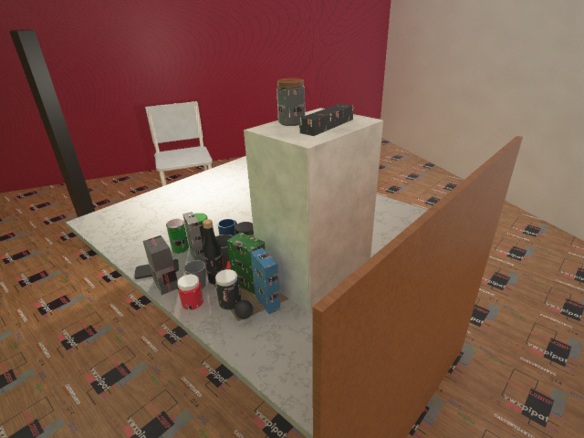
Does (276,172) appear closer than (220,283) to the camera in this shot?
Yes

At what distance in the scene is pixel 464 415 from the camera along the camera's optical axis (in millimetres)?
1556

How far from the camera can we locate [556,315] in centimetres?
203.4

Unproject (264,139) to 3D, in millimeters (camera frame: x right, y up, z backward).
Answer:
(-74, 211, -976)

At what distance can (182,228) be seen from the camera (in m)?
1.388

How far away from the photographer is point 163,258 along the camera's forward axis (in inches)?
46.09

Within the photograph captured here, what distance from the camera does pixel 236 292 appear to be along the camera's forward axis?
3.705 ft

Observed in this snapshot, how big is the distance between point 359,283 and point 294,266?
45.5 centimetres

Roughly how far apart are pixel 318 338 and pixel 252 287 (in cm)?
60.2

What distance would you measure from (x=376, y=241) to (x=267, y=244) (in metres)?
0.511

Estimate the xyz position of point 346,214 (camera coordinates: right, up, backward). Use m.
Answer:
(0.161, 0.012, -1.095)

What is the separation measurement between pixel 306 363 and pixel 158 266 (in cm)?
55.3

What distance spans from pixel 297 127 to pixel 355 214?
12.54 inches

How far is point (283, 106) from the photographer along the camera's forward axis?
3.339ft

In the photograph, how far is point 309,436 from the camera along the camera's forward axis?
81.6 centimetres

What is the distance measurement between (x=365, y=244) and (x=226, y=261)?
1.615 feet

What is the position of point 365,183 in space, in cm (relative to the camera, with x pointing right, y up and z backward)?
(22.2, 10.6, -111.4)

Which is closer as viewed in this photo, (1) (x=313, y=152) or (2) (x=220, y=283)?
(1) (x=313, y=152)

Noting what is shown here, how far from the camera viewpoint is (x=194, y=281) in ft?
3.705

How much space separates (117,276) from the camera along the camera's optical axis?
2.450m

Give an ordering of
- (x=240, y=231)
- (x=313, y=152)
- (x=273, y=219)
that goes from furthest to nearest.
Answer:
(x=240, y=231) > (x=273, y=219) > (x=313, y=152)

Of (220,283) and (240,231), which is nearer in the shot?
(220,283)

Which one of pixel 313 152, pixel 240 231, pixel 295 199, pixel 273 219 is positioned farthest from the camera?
pixel 240 231
